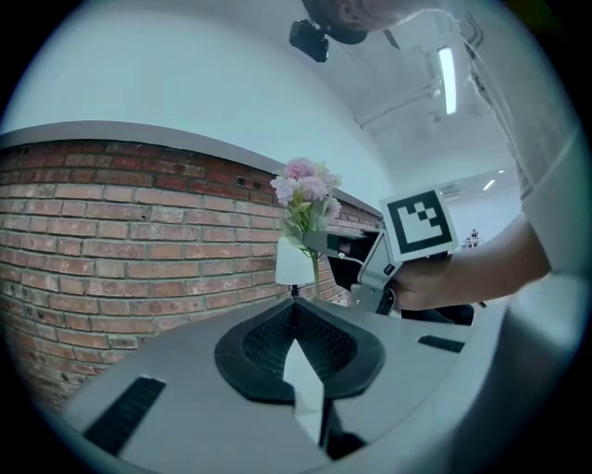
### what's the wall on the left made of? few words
Reddish brick, plain pale wall above

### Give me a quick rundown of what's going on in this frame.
A fisheye view looks past black gripper fingers toward a bunch of pink and pale purple flowers in front of a brick wall. On the right, a person's arm reaches in beside a device carrying a square black-and-white marker. The ceiling has bright strip lights.

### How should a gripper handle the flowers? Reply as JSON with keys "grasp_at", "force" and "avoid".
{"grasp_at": "stems, below the blooms", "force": "light", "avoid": "squeezing or brushing the petals"}

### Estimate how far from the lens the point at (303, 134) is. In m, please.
0.649

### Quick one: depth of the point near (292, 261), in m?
0.490

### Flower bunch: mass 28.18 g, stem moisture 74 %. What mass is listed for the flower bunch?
The flower bunch is listed at 28.18 g.

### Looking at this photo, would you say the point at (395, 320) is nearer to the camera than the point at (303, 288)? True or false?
True.

